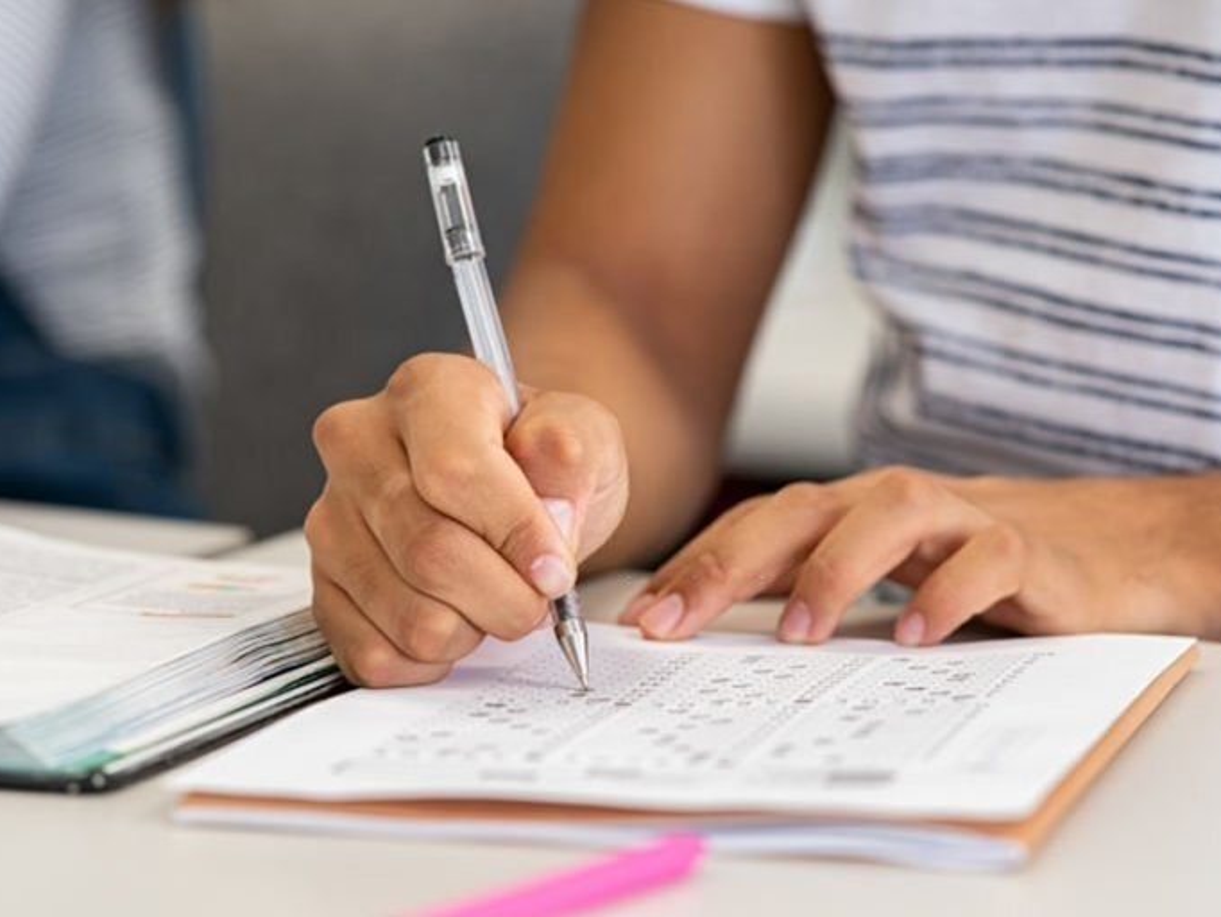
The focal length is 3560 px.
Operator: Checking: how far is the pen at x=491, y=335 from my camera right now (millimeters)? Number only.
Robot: 768
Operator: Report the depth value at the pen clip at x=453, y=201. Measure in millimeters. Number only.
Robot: 764
